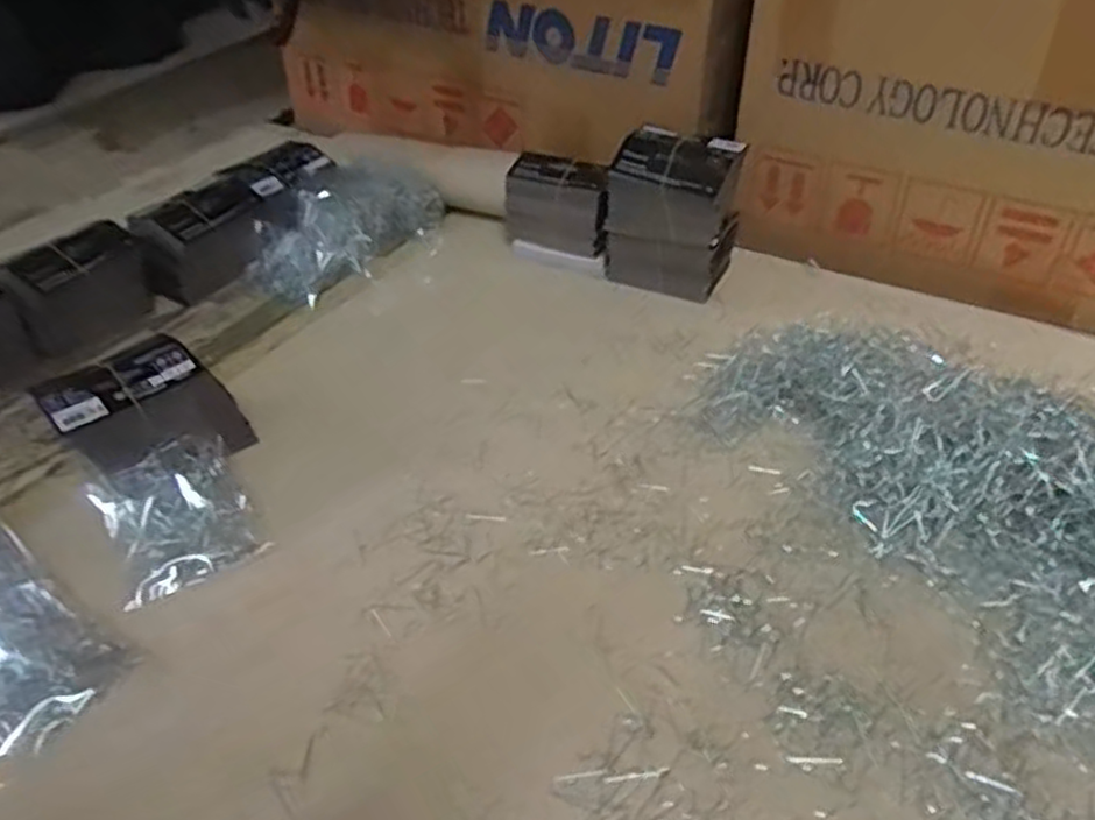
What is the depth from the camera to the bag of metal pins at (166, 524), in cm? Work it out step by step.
Edge pixels: (124, 609), (270, 543)
True size across the view ≈ 10.8 cm
Apparent size = √((270 - 124)² + (609 - 543)²) = 160 px
Focal length ≈ 850 px
Distance = focal length · true size / apparent size = 850 · 10.8 / 160 = 57.4 cm
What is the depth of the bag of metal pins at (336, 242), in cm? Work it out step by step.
Edge pixels: (262, 286), (423, 178)
True size across the view ≈ 19.6 cm
Apparent size = √((423 - 262)² + (286 - 178)²) = 194 px
Distance = focal length · true size / apparent size = 850 · 19.6 / 194 = 85.9 cm
